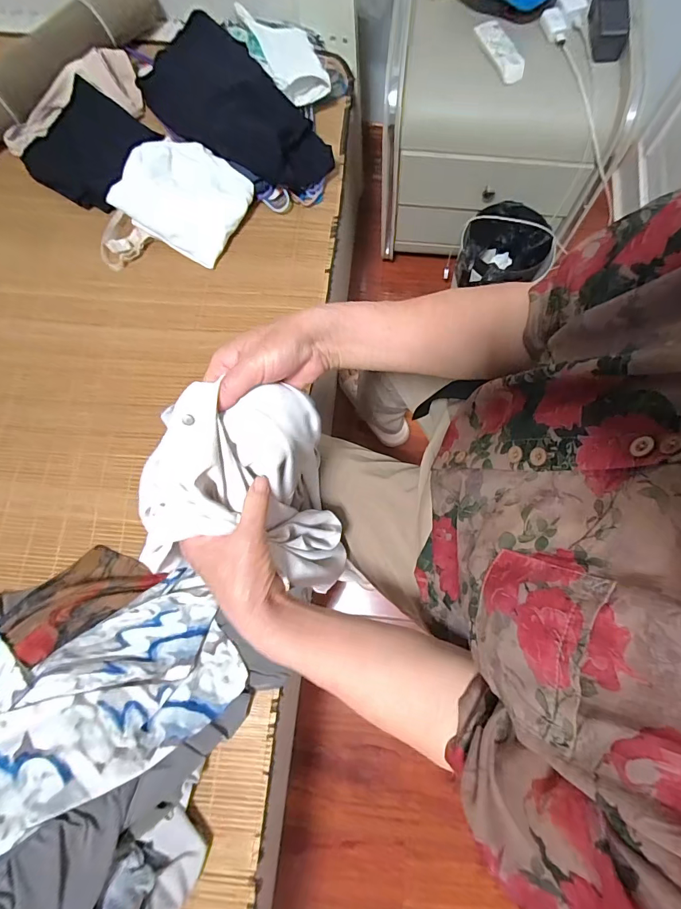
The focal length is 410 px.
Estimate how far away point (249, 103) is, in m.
0.67
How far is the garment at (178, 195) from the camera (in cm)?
71.7
